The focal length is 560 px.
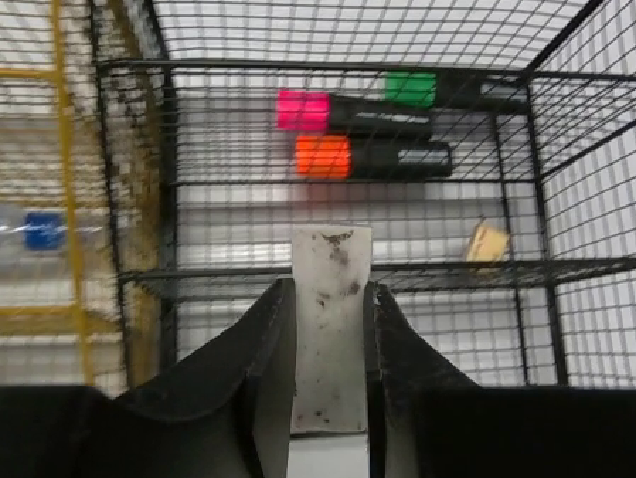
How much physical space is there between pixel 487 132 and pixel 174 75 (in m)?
0.235

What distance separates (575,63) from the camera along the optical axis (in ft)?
1.452

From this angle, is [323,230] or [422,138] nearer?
[323,230]

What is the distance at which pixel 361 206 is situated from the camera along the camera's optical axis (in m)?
0.401

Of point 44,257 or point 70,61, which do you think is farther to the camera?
point 44,257

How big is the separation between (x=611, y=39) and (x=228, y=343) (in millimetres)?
481

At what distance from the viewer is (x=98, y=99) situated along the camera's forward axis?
0.680 feet

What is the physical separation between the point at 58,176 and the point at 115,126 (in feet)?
0.560

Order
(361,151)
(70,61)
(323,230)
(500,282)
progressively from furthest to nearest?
(500,282) > (361,151) > (70,61) > (323,230)

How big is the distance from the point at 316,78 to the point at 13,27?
21.1 cm

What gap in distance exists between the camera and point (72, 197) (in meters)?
0.211

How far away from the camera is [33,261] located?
14.28 inches

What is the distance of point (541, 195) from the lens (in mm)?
384

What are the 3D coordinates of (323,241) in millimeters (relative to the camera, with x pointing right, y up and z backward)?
(2, -1, -147)

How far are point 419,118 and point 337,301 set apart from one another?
254 millimetres

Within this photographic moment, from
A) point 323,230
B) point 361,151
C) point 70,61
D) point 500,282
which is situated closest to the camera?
point 323,230

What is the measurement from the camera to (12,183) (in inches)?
14.68

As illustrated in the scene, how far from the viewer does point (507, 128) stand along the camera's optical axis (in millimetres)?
417

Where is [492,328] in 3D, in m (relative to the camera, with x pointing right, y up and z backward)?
(0.126, -0.064, -0.396)

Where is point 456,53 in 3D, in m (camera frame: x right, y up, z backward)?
(0.109, 0.145, -0.427)

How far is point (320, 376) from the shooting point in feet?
0.417

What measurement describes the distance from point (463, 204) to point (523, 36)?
0.152 meters

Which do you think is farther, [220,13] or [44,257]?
[220,13]
